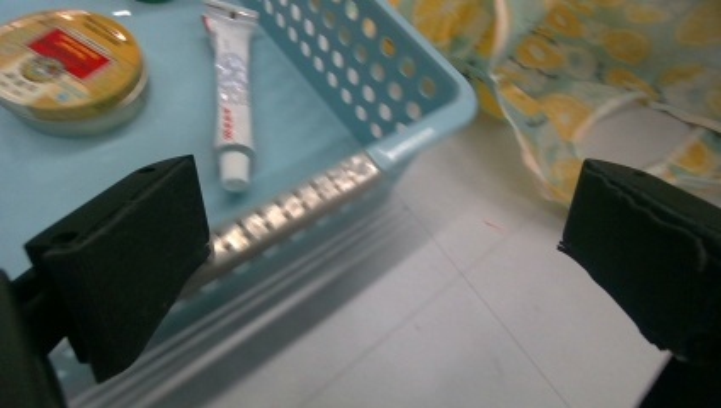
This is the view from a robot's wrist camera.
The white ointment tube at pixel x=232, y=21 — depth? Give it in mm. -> 241 mm.
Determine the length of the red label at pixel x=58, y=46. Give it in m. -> 0.033 m.
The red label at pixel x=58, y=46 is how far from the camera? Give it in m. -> 0.190 m.
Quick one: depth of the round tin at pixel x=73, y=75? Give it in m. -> 0.184 m.
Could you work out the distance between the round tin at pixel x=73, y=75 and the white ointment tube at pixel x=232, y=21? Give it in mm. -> 100 mm.
